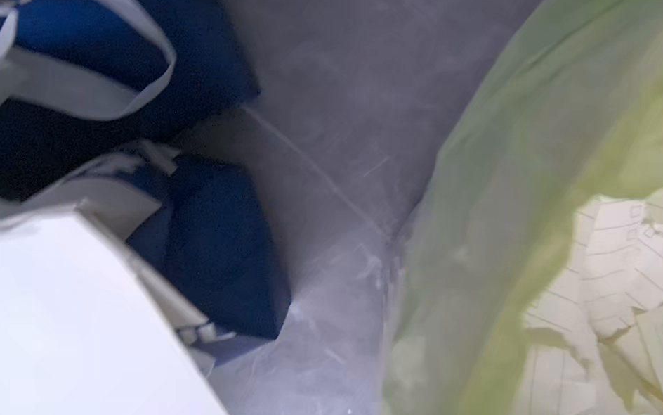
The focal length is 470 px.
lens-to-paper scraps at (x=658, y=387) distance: 203 millimetres.
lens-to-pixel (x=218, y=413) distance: 229 millimetres.
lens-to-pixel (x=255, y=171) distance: 396 millimetres.
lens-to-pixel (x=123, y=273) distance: 171 millimetres.
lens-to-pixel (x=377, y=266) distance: 380 millimetres.
